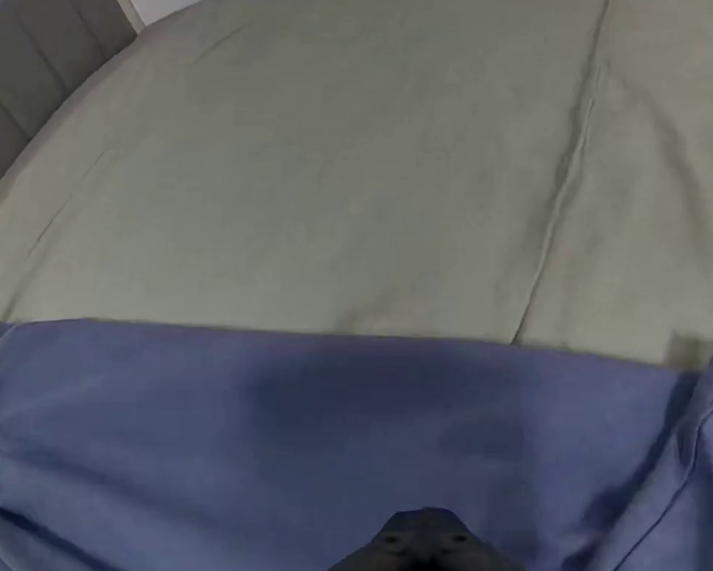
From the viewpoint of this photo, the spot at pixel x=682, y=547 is 9.3 centimeters away.
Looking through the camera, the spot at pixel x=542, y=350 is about 15.2 centimeters away.
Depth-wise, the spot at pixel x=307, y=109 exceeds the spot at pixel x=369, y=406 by 15.3 centimeters.
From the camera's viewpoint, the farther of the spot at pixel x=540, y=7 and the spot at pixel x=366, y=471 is the spot at pixel x=540, y=7.
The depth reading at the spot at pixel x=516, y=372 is 14.9 centimeters.
